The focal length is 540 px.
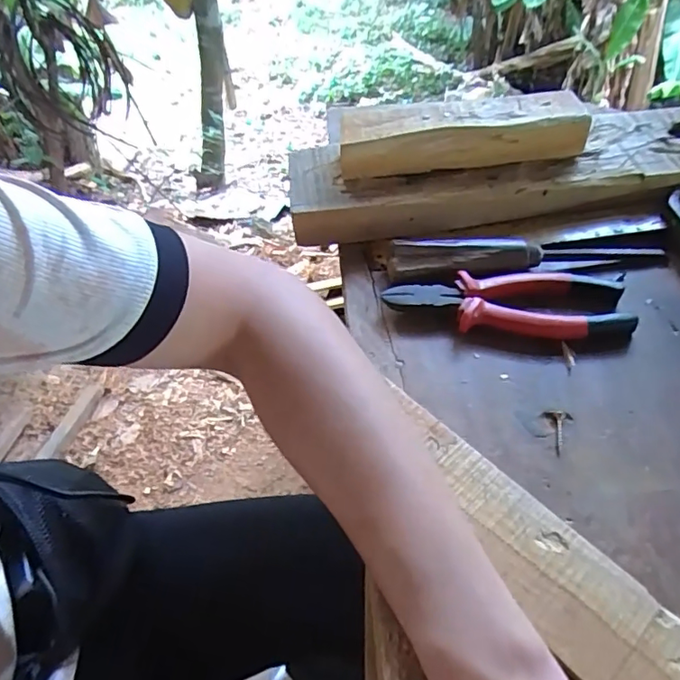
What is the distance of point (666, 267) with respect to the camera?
1.482 feet

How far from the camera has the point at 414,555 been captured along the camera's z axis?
26.2cm

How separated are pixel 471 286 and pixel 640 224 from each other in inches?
6.92

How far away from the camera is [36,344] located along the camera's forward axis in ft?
0.907

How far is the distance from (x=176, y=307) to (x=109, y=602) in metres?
0.305

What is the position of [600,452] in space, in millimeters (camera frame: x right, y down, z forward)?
(171, 74, 350)

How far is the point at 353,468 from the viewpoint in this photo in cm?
28.3

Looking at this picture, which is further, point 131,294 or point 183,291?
point 183,291

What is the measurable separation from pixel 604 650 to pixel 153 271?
0.308m

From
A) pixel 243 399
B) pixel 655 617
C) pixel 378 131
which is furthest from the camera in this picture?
pixel 243 399

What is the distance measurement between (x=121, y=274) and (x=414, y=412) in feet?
0.663

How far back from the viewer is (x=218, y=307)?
32.5cm

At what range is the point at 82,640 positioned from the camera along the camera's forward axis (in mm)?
430

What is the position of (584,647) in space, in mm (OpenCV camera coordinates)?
(125, 157, 273)

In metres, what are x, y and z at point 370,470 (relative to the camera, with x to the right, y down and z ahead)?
(0.016, 0.069, 0.283)

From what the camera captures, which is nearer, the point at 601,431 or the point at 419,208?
the point at 601,431

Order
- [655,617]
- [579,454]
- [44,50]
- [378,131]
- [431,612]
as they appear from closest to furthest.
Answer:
[431,612], [655,617], [579,454], [378,131], [44,50]

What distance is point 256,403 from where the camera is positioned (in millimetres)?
335

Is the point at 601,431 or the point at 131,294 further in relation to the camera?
the point at 601,431

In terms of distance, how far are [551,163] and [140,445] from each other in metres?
1.081

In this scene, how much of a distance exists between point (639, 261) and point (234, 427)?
1004 mm

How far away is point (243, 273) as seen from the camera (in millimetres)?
347

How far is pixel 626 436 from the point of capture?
1.166 ft
